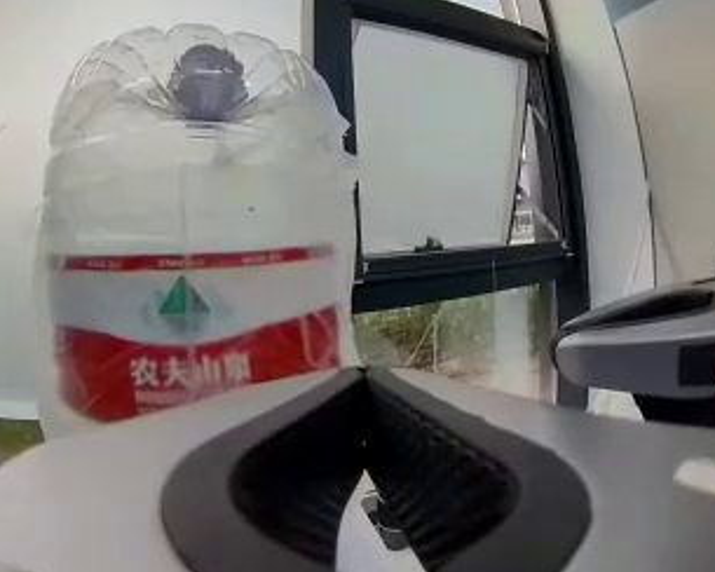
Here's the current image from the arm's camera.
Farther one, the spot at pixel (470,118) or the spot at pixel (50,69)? the spot at pixel (470,118)
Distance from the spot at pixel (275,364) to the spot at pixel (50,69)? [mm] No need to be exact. 978 mm
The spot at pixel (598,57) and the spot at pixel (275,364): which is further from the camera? the spot at pixel (598,57)
